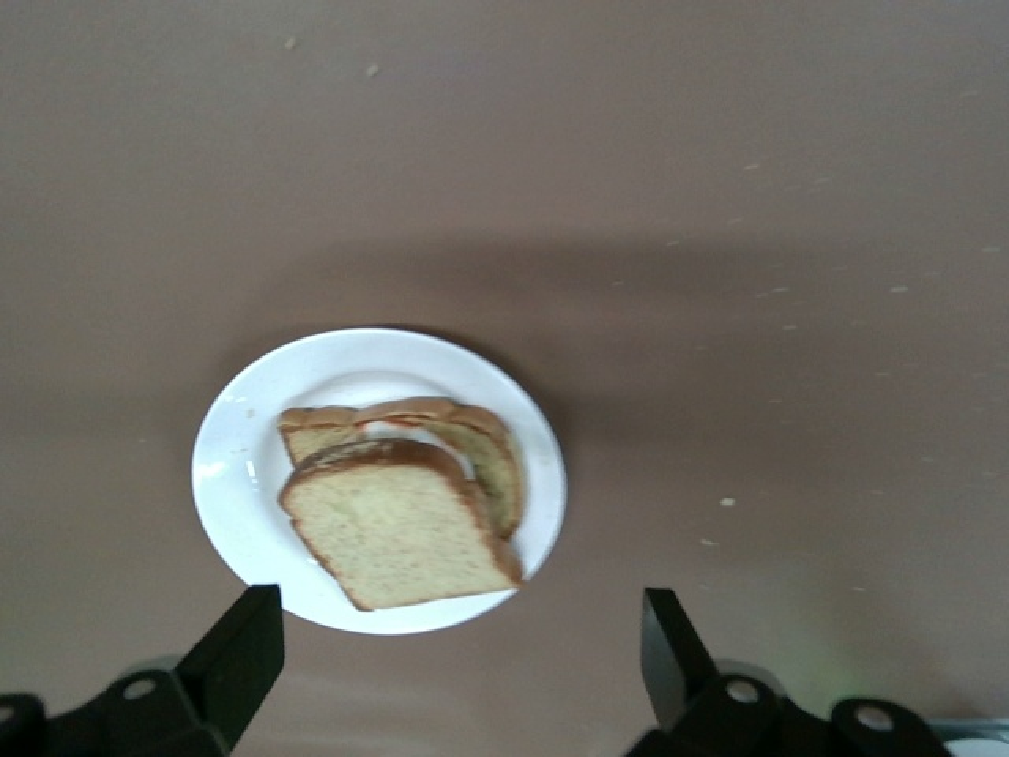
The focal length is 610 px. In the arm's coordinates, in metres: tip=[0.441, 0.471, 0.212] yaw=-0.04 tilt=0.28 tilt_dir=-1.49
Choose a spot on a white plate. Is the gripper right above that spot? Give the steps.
White plate: at (352, 366)
Going straight down, the gripper lands at: (473, 355)
Offset right in the image ≈ -0.071 m
Offset up in the image ≈ -0.010 m
Image right, in the arm's axes = (cos(yaw), sin(yaw)) = (cos(-0.04), sin(-0.04)) = (0.999, -0.040)
Image up, in the arm's axes = (-sin(yaw), cos(yaw)) = (0.040, 0.999)
Move = offset right · image right + offset up · image up = -0.071 · (0.999, -0.040) + (-0.010) · (0.040, 0.999) = (-0.071, -0.007) m
Target = tip + move = (0.441, 0.471) + (-0.071, -0.007) = (0.370, 0.464) m
Length of the move = √((-0.071)² + (-0.007)²) = 0.071 m
Lined up (within 0.02 m)? 0.071 ≥ 0.02, so no
